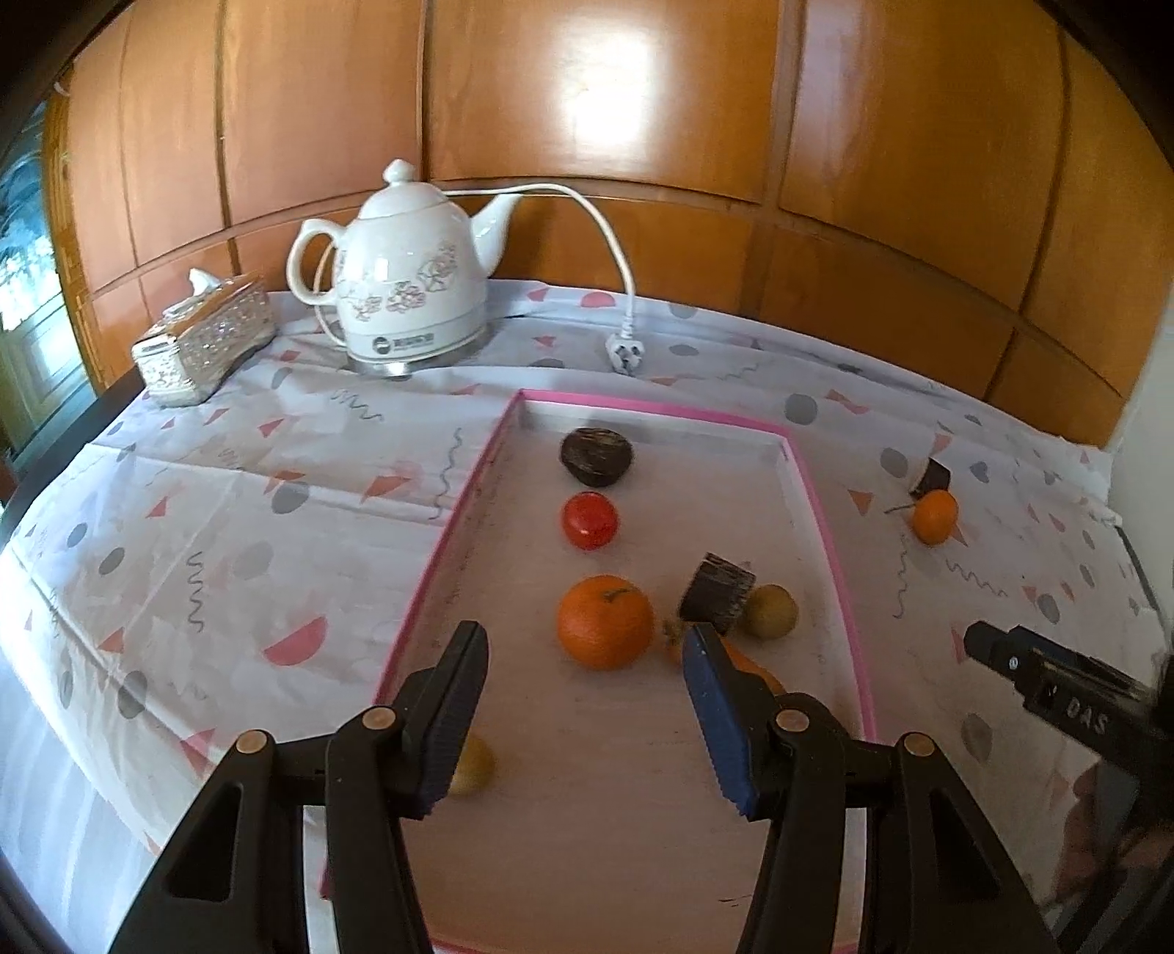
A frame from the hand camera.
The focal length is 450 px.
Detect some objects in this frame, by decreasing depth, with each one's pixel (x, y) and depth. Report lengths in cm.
1. white power plug: [626, 354], 38.1 cm
2. white electric kettle: [412, 270], 31.3 cm
3. small dark brown block: [935, 475], 27.9 cm
4. dark brown round chocolate: [596, 457], 25.5 cm
5. orange fruit: [934, 518], 24.9 cm
6. red tomato: [589, 520], 21.9 cm
7. green round fruit: [770, 612], 18.3 cm
8. small dark brown block: [717, 593], 18.0 cm
9. orange fruit: [604, 622], 16.5 cm
10. white tray with pink rim: [604, 823], 13.8 cm
11. green round fruit: [475, 768], 13.3 cm

